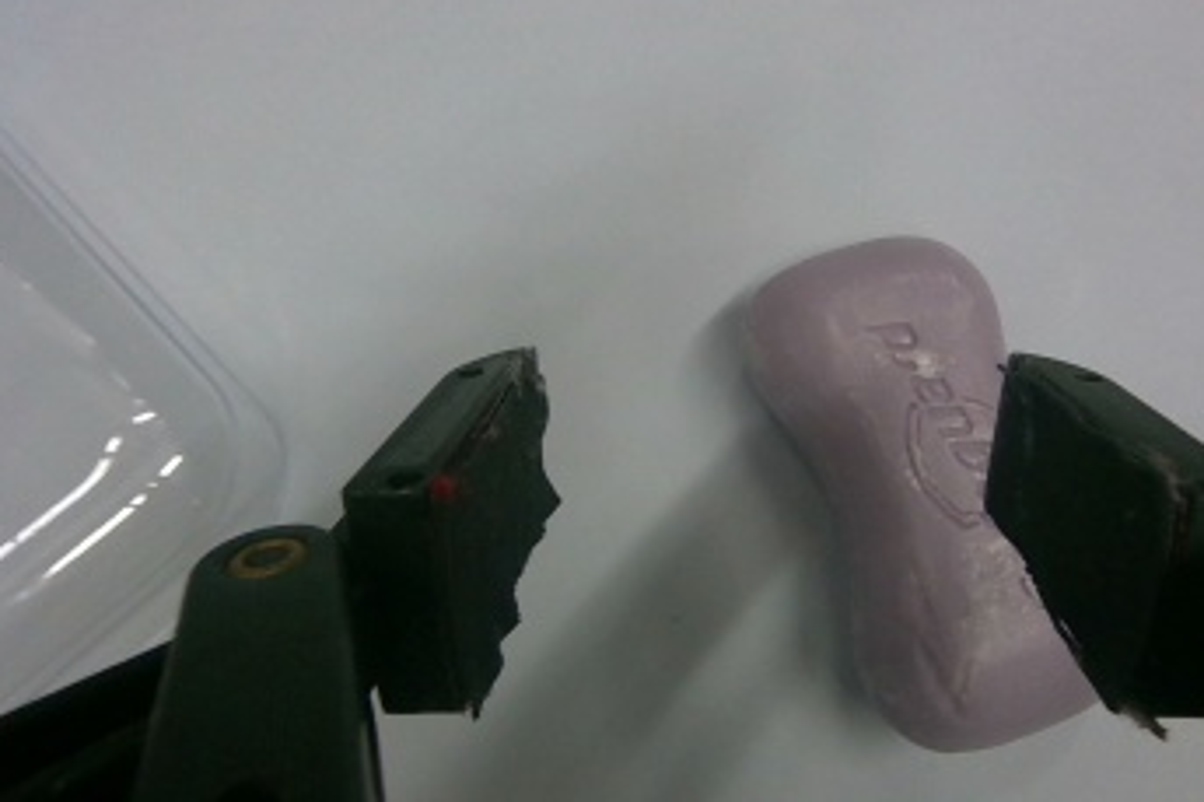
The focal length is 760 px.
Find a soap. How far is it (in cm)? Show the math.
Pixel: (904, 488)
Opposite edges: (847, 249), (974, 748)
Apparent size = √((974 − 847)² + (748 − 249)²) = 515 px
Real size ≈ 9.0 cm
Distance = focal length × real size ÷ apparent size = 760 × 9.0 ÷ 515 = 13.3 cm
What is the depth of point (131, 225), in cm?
16.1
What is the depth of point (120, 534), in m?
0.143
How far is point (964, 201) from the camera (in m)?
0.184
